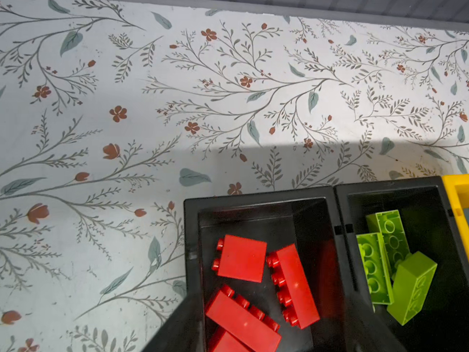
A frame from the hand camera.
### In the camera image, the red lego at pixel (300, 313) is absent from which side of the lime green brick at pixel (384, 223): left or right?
right

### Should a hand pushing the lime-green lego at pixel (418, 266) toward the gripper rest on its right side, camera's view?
yes

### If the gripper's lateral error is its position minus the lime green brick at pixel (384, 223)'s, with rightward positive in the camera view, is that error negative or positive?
negative

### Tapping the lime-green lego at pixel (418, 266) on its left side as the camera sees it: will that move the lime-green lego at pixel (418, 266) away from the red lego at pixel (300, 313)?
yes

